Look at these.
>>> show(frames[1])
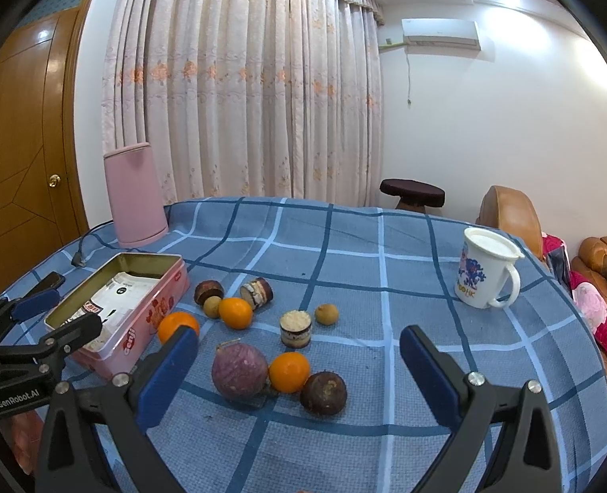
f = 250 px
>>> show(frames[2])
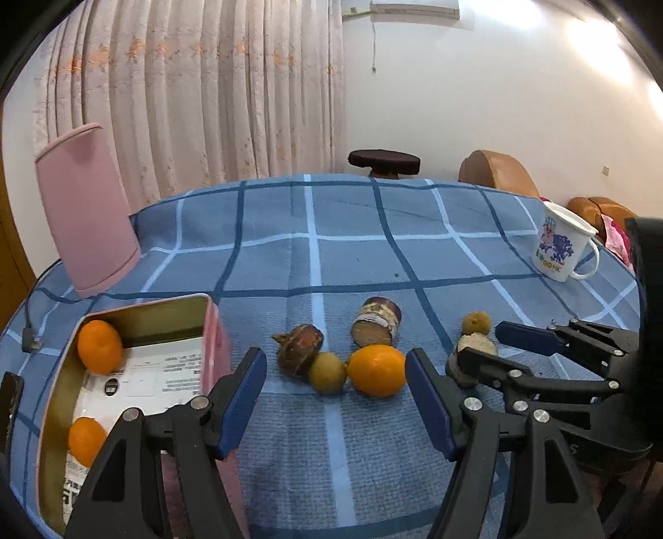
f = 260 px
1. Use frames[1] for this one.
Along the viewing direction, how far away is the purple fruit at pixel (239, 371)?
16 cm
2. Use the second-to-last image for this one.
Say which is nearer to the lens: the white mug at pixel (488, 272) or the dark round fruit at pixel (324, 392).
the dark round fruit
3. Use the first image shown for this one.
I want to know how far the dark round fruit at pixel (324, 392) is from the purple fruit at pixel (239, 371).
7 cm
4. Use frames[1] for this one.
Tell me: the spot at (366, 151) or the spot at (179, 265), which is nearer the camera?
the spot at (179, 265)
